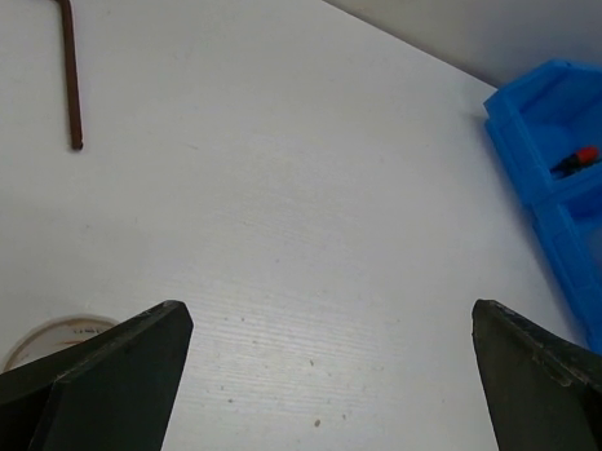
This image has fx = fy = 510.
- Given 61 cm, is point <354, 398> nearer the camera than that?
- Yes
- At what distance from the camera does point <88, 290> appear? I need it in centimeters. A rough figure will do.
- Approx. 36 cm
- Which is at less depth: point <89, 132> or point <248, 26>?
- Point <89, 132>
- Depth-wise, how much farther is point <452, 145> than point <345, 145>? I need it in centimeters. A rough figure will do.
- Approx. 8 cm
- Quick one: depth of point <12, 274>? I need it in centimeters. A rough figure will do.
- Approx. 34 cm
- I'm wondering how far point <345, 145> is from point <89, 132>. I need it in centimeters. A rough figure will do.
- Approx. 24 cm
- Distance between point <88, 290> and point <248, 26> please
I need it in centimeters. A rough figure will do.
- Approx. 33 cm
